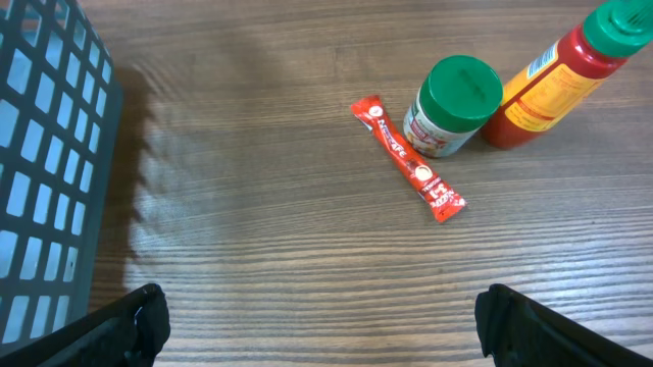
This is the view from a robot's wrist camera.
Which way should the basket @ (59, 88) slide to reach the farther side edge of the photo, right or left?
Right.
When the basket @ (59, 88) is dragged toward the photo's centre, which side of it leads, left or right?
Right.
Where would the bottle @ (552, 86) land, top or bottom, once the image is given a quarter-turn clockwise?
Bottom.
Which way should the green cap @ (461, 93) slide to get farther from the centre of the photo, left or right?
Right.
